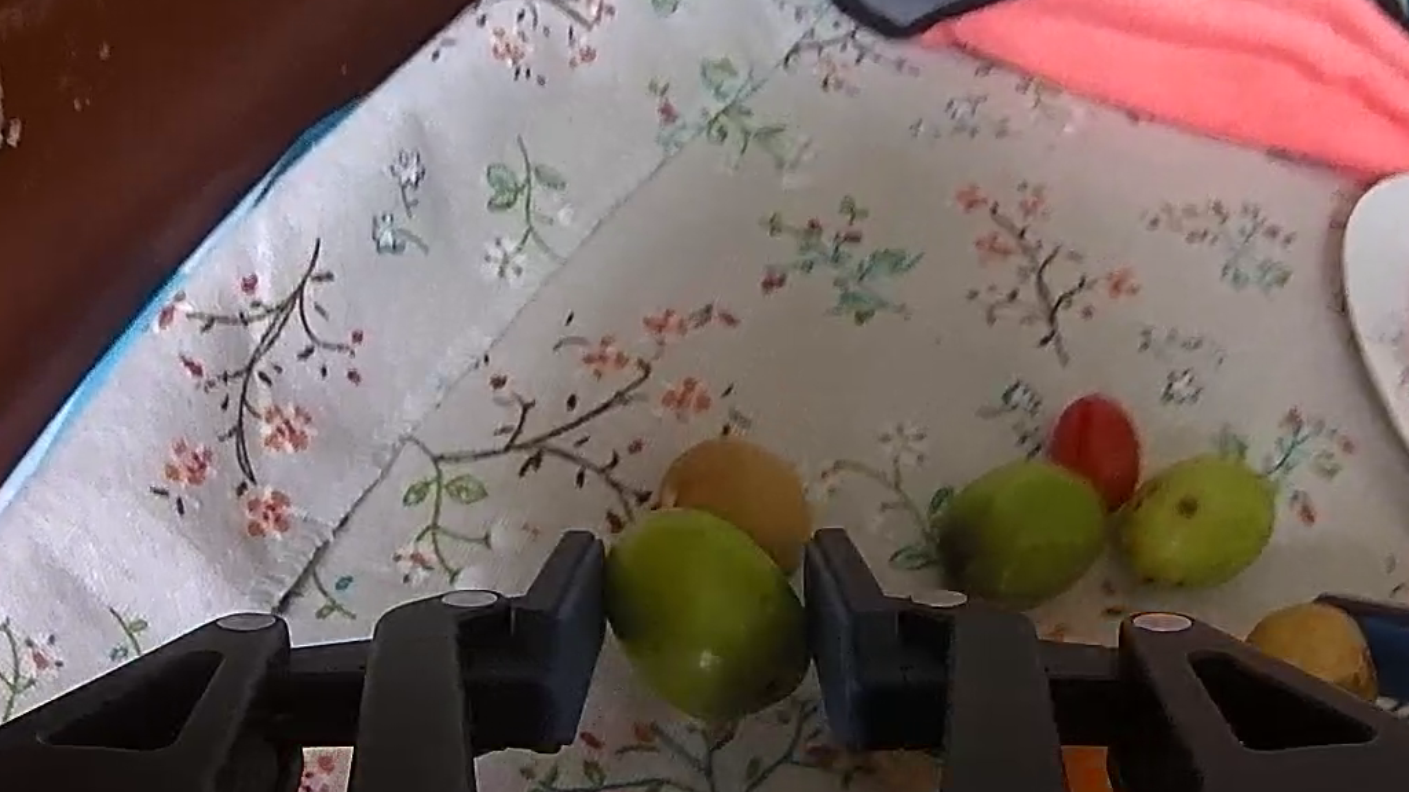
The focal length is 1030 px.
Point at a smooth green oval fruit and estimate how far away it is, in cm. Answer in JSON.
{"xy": [699, 608], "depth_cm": 13.2}
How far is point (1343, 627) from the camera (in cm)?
15.2
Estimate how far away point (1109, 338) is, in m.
0.244
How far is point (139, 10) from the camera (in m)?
0.159
